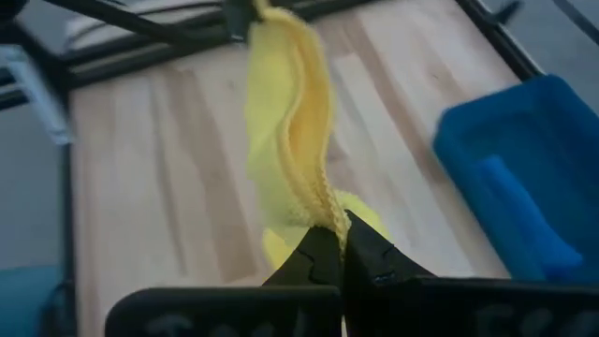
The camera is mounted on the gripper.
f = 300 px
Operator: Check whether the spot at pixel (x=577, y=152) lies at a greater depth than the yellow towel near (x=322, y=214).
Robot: Yep
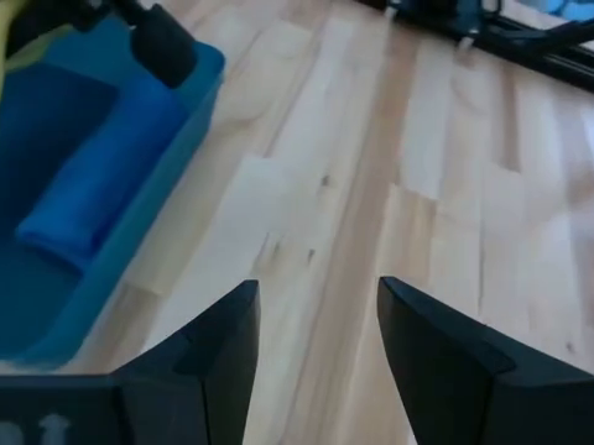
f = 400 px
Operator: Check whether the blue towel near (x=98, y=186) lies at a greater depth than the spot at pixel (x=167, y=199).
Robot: Nope
